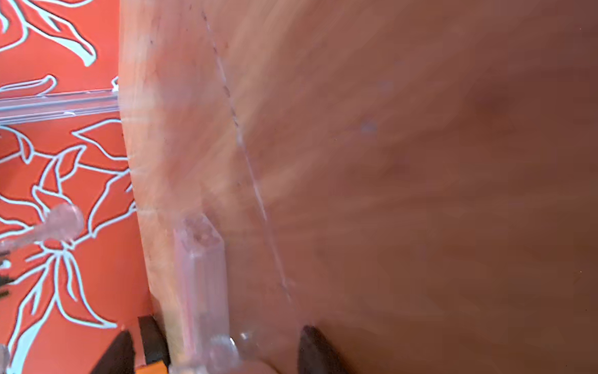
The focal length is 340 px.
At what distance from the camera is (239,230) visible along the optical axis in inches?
5.36

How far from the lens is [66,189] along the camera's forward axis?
0.583 metres

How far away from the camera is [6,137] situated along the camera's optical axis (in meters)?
0.540

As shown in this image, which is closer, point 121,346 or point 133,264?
point 121,346

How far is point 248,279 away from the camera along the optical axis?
135mm

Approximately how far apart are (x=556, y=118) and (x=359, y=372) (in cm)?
6.3

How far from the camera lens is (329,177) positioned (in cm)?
8.0

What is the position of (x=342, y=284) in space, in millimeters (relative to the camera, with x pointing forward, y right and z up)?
(84, 9, -20)

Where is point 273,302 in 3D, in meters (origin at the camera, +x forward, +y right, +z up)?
(0.120, -0.010, -0.036)

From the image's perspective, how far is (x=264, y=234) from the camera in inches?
4.57

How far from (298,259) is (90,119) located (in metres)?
0.688

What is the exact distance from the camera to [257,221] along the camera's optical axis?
0.119 meters

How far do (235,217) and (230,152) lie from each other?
25 millimetres

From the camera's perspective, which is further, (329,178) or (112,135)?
(112,135)

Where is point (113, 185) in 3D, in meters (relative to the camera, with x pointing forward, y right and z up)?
(0.627, -0.370, 0.001)

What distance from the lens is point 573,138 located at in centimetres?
4.3

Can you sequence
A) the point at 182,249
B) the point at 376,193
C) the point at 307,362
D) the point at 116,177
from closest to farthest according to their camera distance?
the point at 376,193 < the point at 307,362 < the point at 182,249 < the point at 116,177

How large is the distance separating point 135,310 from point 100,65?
42.4 centimetres

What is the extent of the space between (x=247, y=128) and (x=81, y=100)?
2.120ft

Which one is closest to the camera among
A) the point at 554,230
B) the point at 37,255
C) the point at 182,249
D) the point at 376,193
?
the point at 554,230

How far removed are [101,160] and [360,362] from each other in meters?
0.680

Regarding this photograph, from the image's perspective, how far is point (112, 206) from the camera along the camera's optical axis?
2.034 feet

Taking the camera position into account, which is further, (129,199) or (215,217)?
(129,199)
